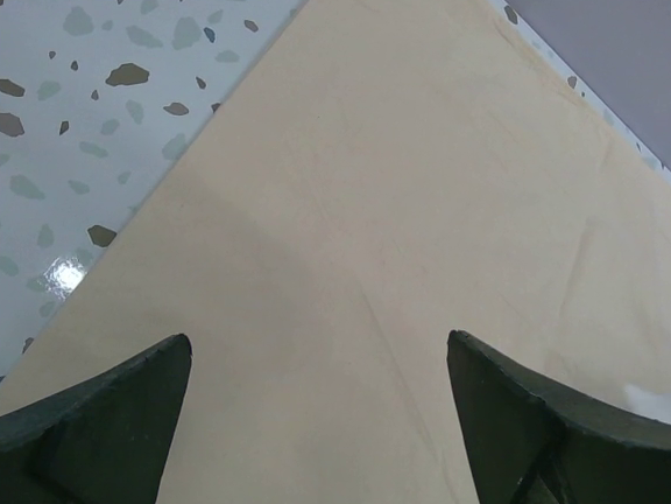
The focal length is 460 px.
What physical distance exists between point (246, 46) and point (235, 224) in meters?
0.129

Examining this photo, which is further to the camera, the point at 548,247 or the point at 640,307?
the point at 640,307

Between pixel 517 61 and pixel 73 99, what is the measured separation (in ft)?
1.240

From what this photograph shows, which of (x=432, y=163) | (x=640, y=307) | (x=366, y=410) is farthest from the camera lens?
(x=640, y=307)

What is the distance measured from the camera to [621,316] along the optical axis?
1.311ft

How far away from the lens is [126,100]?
0.875 feet

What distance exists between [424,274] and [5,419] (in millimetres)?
268

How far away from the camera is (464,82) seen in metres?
0.392

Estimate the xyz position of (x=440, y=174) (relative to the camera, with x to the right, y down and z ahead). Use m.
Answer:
(0.082, -0.060, 0.353)

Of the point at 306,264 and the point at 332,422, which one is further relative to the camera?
the point at 306,264

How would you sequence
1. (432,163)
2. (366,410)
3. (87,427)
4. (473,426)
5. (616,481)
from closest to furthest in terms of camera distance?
1. (616,481)
2. (87,427)
3. (473,426)
4. (366,410)
5. (432,163)

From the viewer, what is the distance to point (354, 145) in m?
0.327

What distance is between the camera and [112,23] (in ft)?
0.906

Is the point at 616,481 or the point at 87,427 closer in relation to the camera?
the point at 616,481

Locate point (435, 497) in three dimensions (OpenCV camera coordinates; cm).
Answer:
(6.3, 15.5, 27.8)

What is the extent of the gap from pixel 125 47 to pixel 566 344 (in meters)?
0.381

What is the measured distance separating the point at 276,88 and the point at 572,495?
296mm

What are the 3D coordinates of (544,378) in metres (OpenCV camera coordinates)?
(0.047, 0.029, 0.101)

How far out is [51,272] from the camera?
22.7cm

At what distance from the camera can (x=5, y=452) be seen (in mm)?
66

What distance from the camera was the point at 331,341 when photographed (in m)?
0.278

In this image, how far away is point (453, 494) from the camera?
0.285 meters

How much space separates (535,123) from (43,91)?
0.385m
